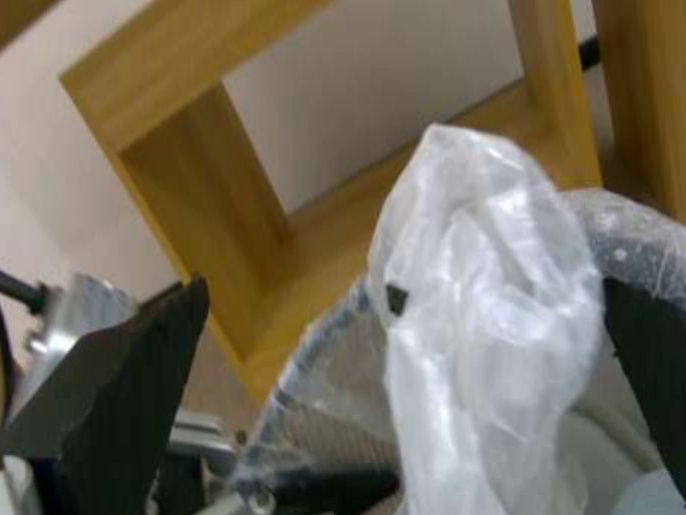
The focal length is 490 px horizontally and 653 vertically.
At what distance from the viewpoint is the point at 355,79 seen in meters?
1.128

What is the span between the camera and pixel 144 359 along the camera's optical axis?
0.315 ft

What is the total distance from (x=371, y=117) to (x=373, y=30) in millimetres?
145

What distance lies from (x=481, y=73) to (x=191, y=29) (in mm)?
727

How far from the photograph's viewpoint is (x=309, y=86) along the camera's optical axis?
113.6cm

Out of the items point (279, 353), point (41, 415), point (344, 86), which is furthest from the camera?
point (344, 86)

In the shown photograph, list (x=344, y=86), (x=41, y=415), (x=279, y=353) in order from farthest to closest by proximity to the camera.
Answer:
(x=344, y=86), (x=279, y=353), (x=41, y=415)

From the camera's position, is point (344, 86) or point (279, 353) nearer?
point (279, 353)

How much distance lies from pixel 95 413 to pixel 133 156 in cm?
63.8

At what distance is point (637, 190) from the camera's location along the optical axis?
0.720 metres

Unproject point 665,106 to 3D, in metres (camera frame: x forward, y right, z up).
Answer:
(0.561, 0.384, 0.135)

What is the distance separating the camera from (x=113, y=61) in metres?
0.596

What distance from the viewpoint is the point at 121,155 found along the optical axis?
2.099ft

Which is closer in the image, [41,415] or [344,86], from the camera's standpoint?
[41,415]

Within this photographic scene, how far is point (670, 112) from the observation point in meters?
0.552

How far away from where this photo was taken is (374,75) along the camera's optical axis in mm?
1125

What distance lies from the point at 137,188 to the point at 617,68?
0.679 meters

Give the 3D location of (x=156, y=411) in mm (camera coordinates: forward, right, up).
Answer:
(99, -38, -23)

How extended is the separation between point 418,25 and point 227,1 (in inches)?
24.02

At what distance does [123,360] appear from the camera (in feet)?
0.295

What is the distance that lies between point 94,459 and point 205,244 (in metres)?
0.712

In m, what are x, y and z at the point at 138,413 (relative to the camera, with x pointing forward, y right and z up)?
(0.093, -0.039, -0.022)
